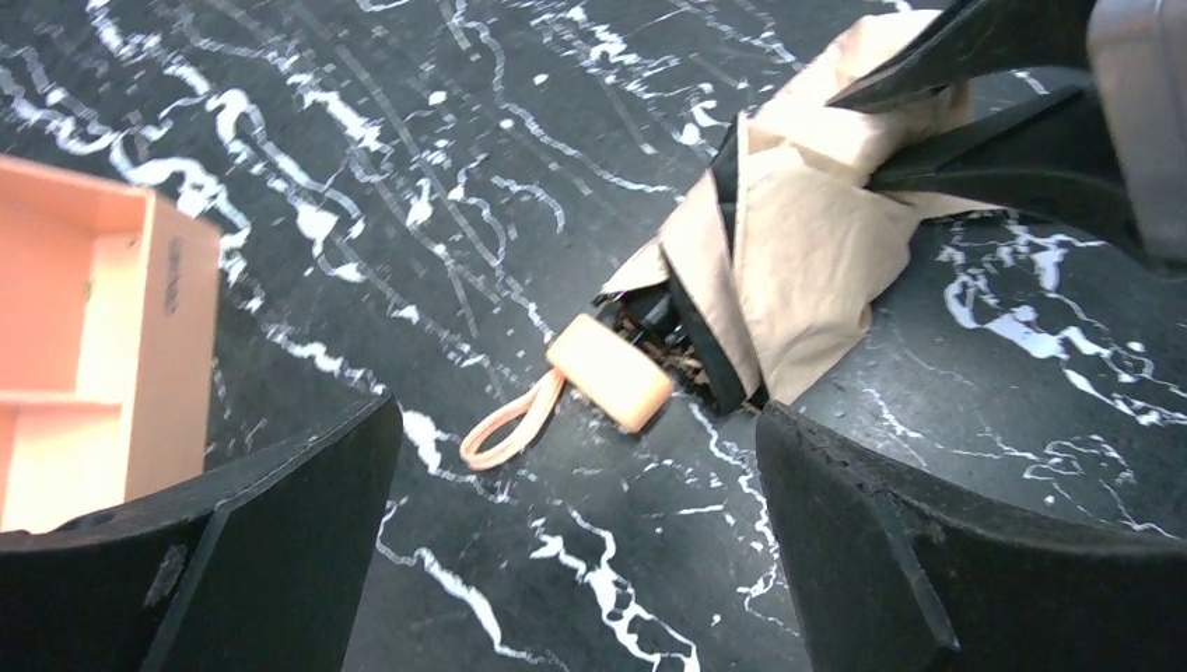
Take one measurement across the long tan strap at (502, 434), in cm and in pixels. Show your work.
Real span ≈ 4.8 cm
Edges: (466, 461), (561, 392)
Span in pixels = √((561 − 466)² + (461 − 392)²) = 117 px
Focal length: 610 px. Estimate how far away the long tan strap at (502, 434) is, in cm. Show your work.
Depth = focal length × real span ÷ span in pixels = 610 × 4.8 ÷ 117 = 25.0 cm
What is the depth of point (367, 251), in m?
0.269
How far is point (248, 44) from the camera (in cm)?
29.4
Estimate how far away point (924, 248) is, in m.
0.251
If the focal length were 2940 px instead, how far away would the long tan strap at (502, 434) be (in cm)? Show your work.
Depth = focal length × real span ÷ span in pixels = 2940 × 4.8 ÷ 117 = 120.6 cm
